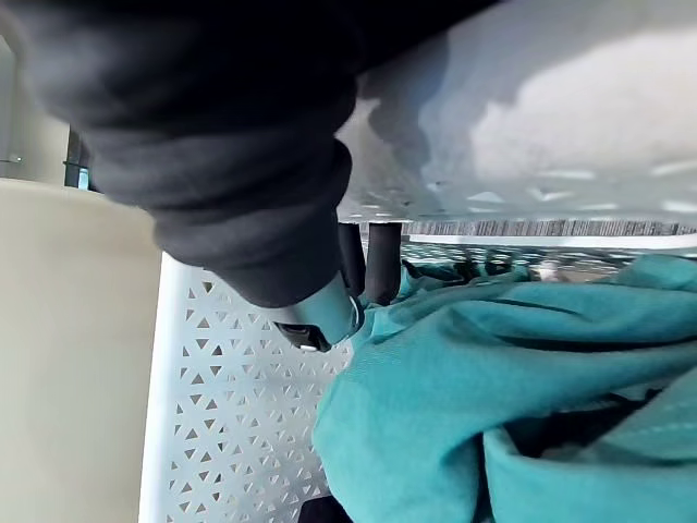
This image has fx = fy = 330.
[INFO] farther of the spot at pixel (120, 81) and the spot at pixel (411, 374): spot at pixel (411, 374)
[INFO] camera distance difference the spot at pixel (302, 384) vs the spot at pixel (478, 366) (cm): 11
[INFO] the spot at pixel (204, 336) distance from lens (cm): 17
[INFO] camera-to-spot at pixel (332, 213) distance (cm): 7
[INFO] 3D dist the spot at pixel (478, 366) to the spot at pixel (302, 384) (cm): 13
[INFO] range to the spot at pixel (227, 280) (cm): 7
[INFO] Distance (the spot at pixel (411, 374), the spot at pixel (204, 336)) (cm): 12
